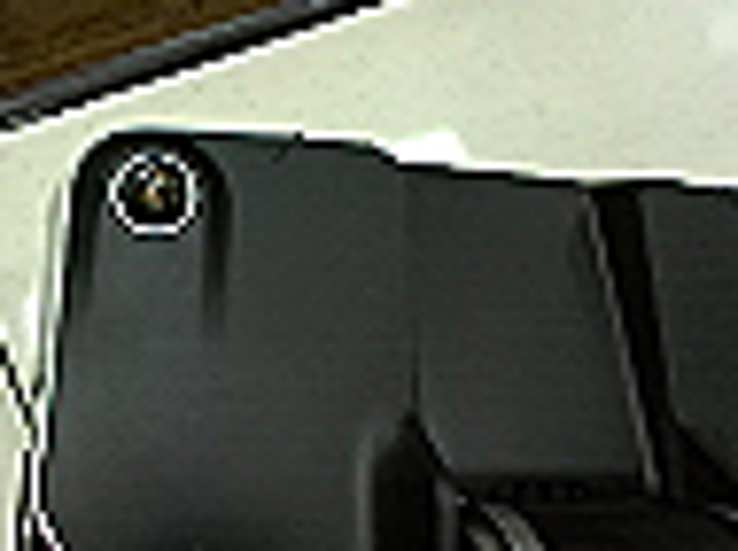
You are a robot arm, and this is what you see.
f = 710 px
Query: Does the spot at pixel (190, 500) appear deeper in the image than the spot at pixel (640, 221)? (yes/no)
Result: No.
Query: How far from the spot at pixel (617, 228) is the spot at pixel (369, 81), in centimeters? Round it.
Result: About 36 cm.
Query: Where along the depth axis is the spot at pixel (369, 81), counting from the camera, in centimeters? Round it.
Result: About 82 cm.
Query: Check whether the spot at pixel (213, 438) lies at a greater depth than the spot at pixel (3, 151). (yes/no)
Result: No.
Query: Compute the norm of the vector from the spot at pixel (190, 500) to the spot at pixel (229, 438). (in centimeters) Round it.
Result: About 4 cm.
Query: What's the distance from my viewpoint to the spot at pixel (229, 438), in centimeters? Round it.
Result: About 40 cm.
Query: I need the actual distance from the spot at pixel (3, 151) to the spot at pixel (213, 438), not the on-screen one. (in centimeters) Round it.
Result: About 44 cm.
Query: What's the distance from my viewpoint to the spot at pixel (617, 228), in centimeters? Round it.
Result: About 58 cm.
